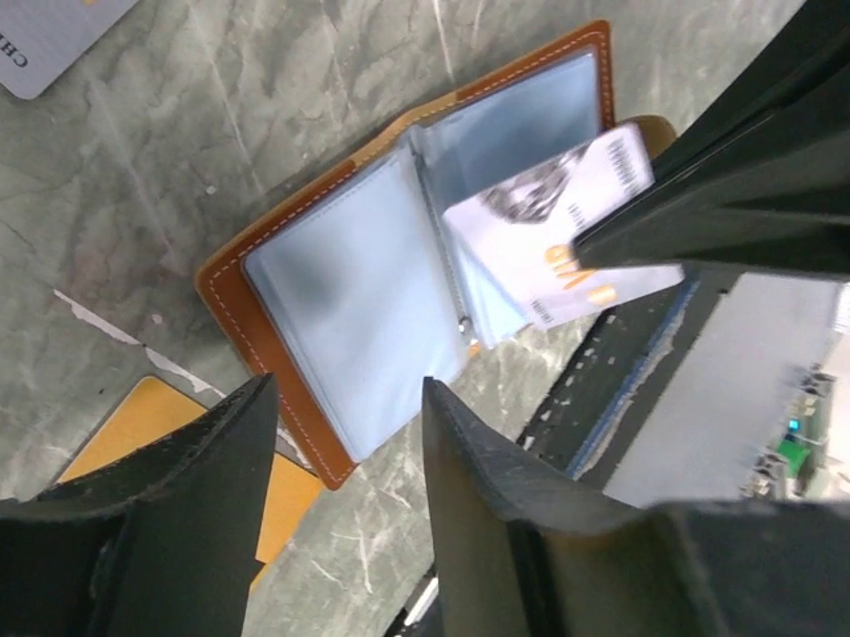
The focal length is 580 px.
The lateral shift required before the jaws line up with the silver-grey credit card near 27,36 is 6.2 cm left.
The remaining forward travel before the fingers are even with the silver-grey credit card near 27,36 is 3.2 cm.
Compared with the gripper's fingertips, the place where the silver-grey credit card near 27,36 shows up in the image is higher.
